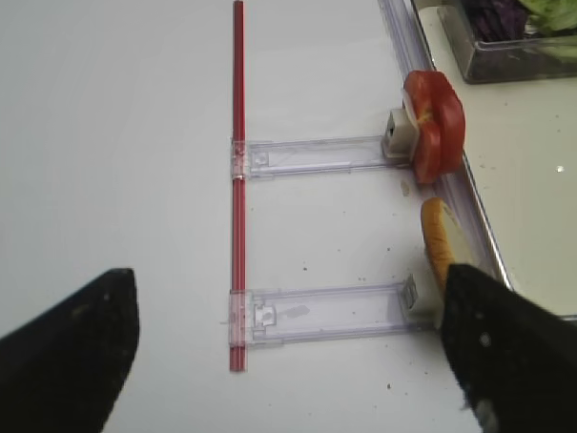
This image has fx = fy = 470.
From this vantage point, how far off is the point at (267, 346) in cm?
32.7 centimetres
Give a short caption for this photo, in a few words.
Food pieces beside clear plastic strips
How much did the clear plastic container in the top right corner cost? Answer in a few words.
The photo can't show that.
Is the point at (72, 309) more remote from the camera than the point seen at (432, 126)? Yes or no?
No
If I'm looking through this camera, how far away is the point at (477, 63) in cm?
42.1 centimetres
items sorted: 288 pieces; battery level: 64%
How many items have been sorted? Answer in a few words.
288 pieces
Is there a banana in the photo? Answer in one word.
No
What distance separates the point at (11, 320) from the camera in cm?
34.4 centimetres
